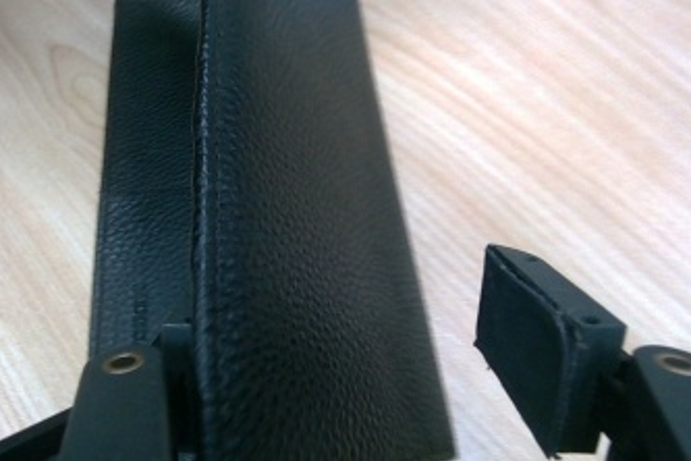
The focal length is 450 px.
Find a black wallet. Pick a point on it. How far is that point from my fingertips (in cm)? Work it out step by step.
Where the fingertips would meet: pixel (369, 275), depth ~ 11.2 cm
Black wallet: pixel (316, 391), depth ~ 8.4 cm
Forward = object depth - fingertip depth = 8.4 - 11.2 = -2.8 cm
Right of the fingertips ~ -1.2 cm
Down from the fingertips ~ 2.0 cm
Total distance = sqrt(forward**2 + right**2 + down**2) = sqrt((-2.8)**2 + (-1.2)**2 + 2.0**2) = 3.6 cm
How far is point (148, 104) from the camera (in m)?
0.170
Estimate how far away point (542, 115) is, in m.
0.193
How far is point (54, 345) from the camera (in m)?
0.135
